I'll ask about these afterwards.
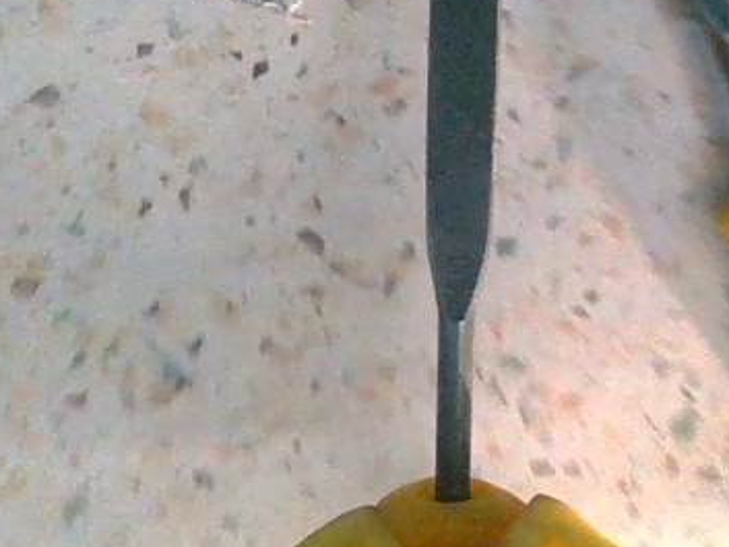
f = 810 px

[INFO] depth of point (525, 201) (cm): 10.5
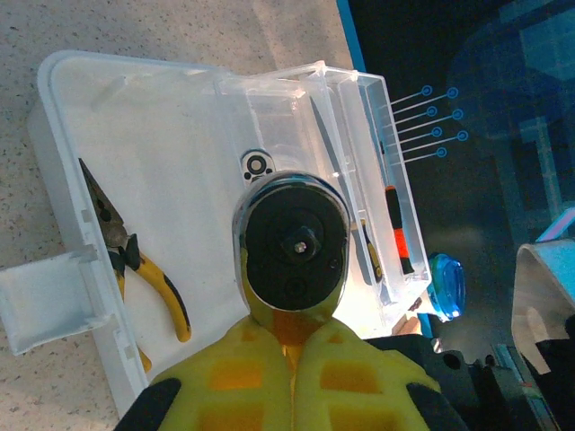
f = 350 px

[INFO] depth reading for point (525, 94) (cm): 52.2
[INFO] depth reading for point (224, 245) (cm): 34.3
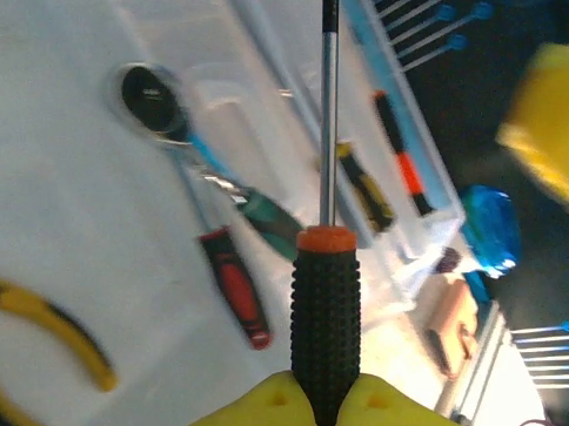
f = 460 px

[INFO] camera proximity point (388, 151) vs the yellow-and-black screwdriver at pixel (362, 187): yellow-and-black screwdriver at pixel (362, 187)
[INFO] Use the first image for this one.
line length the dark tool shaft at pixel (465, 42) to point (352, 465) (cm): 6.0
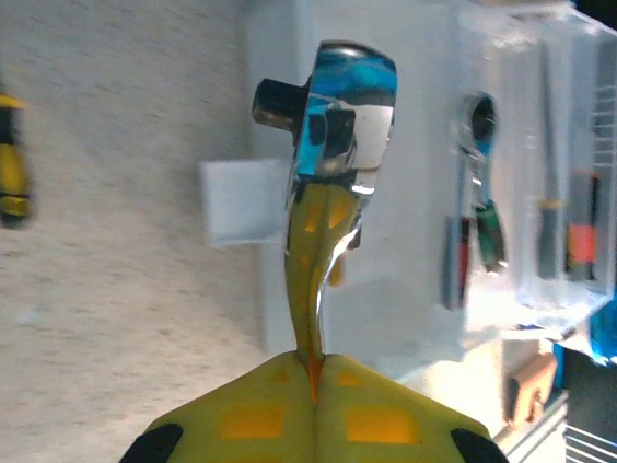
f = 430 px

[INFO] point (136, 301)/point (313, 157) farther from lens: point (136, 301)
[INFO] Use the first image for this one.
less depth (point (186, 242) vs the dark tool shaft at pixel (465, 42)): dark tool shaft at pixel (465, 42)
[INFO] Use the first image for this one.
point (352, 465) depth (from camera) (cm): 11.3
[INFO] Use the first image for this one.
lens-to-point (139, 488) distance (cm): 11.1
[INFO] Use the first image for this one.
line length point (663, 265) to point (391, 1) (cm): 5.1
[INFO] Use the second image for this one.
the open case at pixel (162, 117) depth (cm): 31.0
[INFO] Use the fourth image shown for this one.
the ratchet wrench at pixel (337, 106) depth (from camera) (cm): 8.3
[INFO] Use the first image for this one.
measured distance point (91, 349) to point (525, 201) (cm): 5.9
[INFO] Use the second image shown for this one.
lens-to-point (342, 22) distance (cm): 60.1
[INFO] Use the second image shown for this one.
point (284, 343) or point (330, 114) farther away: point (330, 114)
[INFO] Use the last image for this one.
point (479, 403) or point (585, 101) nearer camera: point (585, 101)
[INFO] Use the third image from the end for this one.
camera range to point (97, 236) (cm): 19.2
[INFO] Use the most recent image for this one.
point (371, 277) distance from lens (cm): 36.6
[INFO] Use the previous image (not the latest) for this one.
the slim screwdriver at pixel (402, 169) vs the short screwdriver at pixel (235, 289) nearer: short screwdriver
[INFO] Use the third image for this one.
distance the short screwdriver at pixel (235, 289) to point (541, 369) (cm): 64.9
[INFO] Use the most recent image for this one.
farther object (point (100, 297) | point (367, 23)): point (367, 23)
